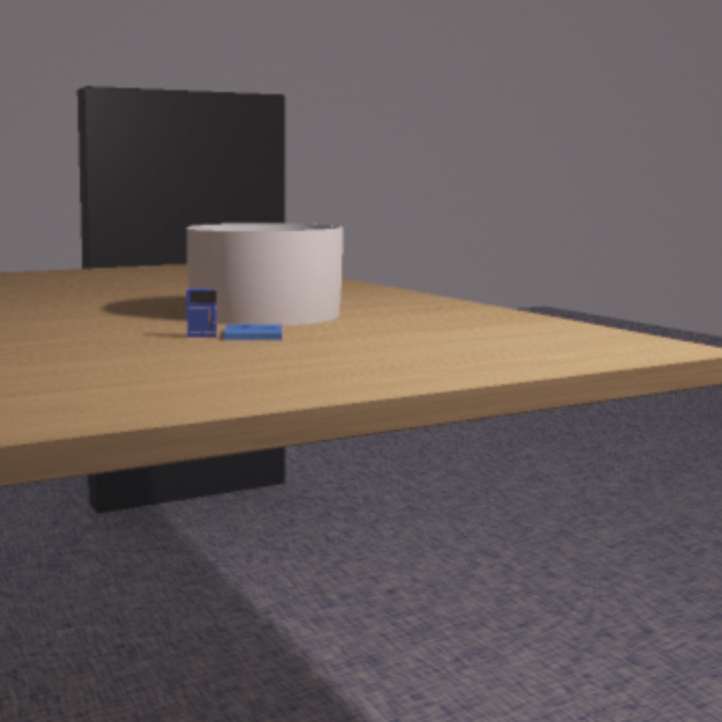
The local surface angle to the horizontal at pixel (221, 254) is 90°.
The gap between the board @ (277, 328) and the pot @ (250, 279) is 4cm.
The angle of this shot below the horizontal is 11°.
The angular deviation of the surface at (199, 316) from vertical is 0°.
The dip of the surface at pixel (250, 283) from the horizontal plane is 88°.
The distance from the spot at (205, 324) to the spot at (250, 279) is 10cm.
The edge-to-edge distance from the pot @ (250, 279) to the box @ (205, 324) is 8cm.
